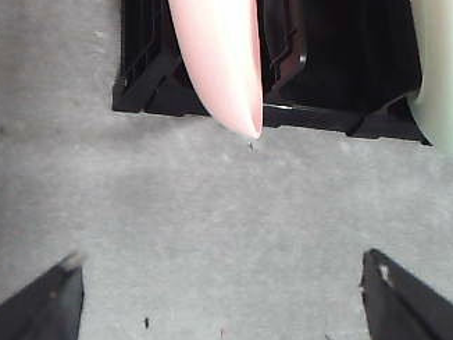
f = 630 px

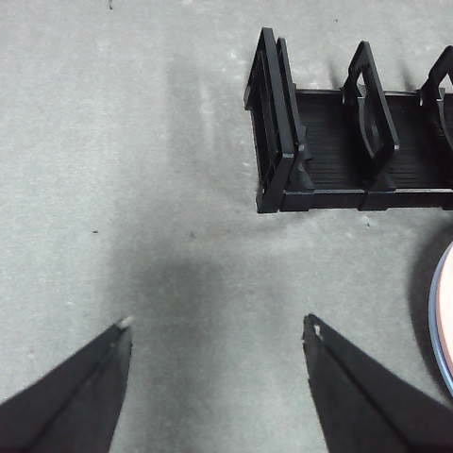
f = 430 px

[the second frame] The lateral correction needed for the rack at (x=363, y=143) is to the right.
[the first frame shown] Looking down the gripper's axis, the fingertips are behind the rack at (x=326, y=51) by 318 mm.
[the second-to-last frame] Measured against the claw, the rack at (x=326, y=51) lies right.
